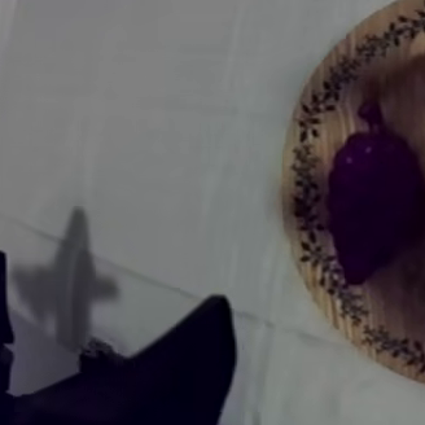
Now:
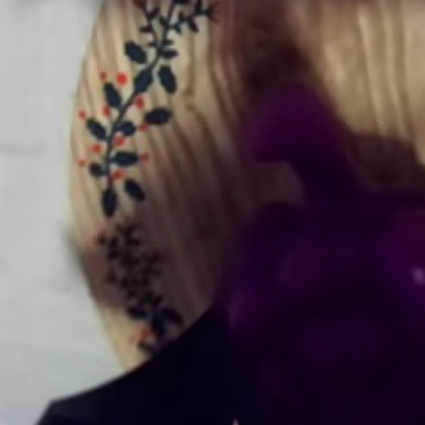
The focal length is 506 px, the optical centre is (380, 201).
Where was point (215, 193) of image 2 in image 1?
[344, 138]
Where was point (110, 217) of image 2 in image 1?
[301, 143]
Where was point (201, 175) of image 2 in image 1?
[340, 131]
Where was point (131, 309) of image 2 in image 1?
[297, 182]
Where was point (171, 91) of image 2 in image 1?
[336, 101]
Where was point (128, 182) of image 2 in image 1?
[312, 130]
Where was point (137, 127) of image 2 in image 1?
[321, 111]
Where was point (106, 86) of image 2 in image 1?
[312, 95]
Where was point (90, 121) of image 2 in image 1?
[303, 106]
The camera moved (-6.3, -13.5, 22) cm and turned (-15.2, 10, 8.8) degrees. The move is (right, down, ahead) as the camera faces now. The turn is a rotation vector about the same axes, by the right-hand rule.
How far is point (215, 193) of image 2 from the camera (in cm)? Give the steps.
Match in image 1: (344, 138)
Lens distortion: too large to triangulate
Estimated depth ≈ 13.1 cm
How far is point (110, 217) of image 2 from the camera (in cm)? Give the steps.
Match in image 1: (301, 143)
Lens distortion: too large to triangulate
Estimated depth ≈ 13.3 cm
